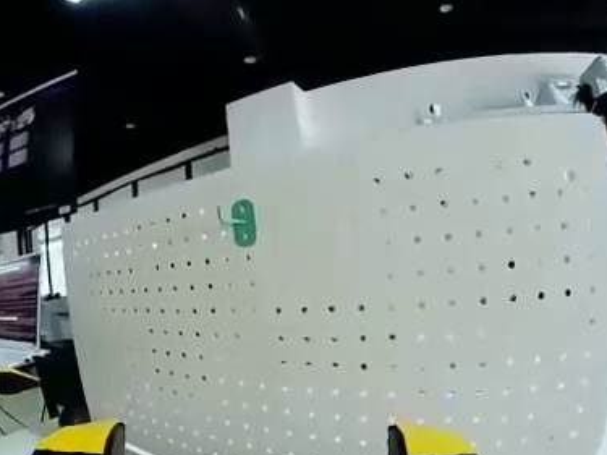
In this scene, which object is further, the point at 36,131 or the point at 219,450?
the point at 36,131

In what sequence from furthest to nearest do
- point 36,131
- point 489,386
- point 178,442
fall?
point 36,131 > point 178,442 > point 489,386

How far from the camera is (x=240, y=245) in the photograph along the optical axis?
326 mm

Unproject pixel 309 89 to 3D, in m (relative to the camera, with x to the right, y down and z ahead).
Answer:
(0.096, -1.318, 3.108)

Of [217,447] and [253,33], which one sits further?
[253,33]

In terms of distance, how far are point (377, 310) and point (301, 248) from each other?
8.5 cm

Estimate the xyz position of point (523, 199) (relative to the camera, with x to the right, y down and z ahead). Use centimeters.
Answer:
(17.6, -2.7, 23.2)

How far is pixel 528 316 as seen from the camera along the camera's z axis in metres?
0.23

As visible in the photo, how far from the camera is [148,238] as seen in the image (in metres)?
0.38

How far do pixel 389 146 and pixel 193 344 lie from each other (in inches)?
11.14

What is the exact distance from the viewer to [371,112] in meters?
2.81

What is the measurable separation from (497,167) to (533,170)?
32 mm

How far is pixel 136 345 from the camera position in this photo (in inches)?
15.18

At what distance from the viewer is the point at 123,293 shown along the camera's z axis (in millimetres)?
395

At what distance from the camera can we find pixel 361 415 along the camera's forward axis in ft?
0.90

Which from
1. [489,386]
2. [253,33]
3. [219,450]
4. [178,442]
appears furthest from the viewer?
[253,33]

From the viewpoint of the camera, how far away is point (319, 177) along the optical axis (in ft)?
0.98

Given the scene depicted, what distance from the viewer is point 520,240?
9.14 inches

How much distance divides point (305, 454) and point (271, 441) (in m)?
0.04

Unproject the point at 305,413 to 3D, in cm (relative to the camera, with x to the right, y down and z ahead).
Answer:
(0.6, 17.6, 29.4)

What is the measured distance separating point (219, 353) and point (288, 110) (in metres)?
2.81

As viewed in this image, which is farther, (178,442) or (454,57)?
(454,57)
